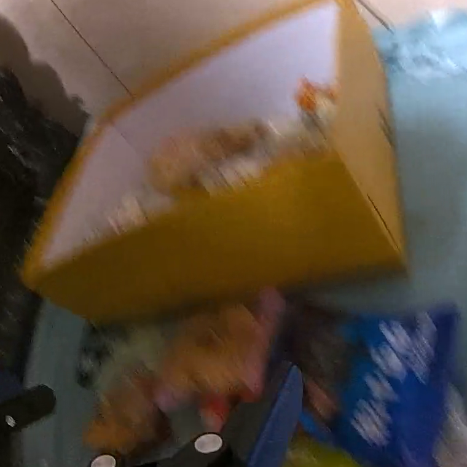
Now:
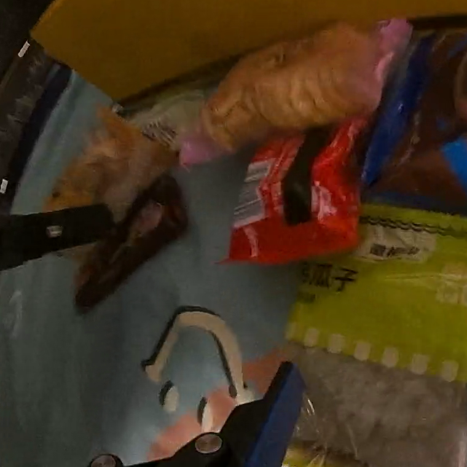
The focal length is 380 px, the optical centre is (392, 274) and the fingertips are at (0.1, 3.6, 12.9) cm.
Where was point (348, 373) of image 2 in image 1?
out of view
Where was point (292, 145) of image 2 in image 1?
[223, 403]
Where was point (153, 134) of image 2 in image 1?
[136, 370]
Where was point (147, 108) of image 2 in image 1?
[124, 338]
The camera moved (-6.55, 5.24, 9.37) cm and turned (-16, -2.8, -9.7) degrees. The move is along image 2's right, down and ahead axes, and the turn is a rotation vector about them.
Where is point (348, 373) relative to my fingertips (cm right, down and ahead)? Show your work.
Same point in image 1: out of view, so can't triangulate
Depth ≈ 12.4 cm
Right of the camera = (x - centre x) × depth / focal length = (348 - 392) × 12.4 / 380 = -1.4 cm
Down from the camera = (y - centre y) × depth / focal length = (373 - 274) × 12.4 / 380 = 3.2 cm
Offset = (right, down, depth) - fingertips = (-1.4, 3.2, 12.4) - (0.1, 3.6, 12.9) = (-1.5, -0.4, -0.5) cm
Is that point where the fingertips would close? yes
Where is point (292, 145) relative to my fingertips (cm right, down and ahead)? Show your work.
Same point in image 1: (223, 403)
Lens distortion: too large to triangulate
Depth ≈ 14.0 cm
Right of the camera ≈ -3.9 cm
Down from the camera ≈ -5.1 cm
Offset = (right, down, depth) - fingertips = (-3.9, -5.1, 14.0) - (0.1, 3.6, 12.9) = (-4.0, -8.7, 1.1) cm
Is that point where the fingertips would close? no
